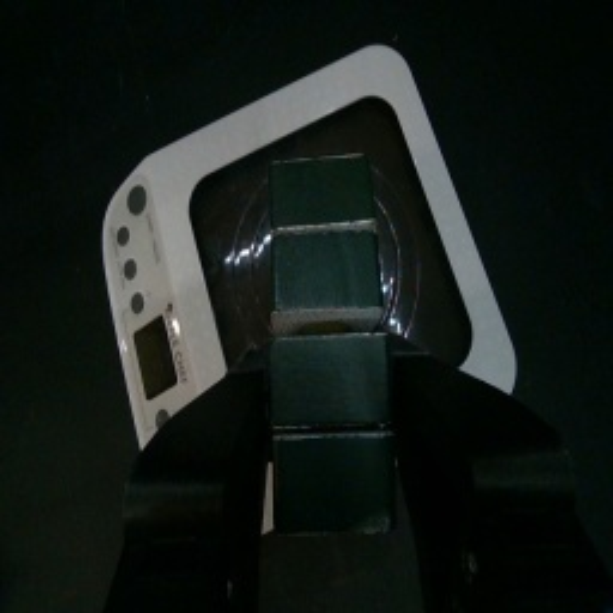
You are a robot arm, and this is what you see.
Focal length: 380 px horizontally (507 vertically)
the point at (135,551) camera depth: 70 mm
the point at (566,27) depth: 228 mm
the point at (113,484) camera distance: 196 mm
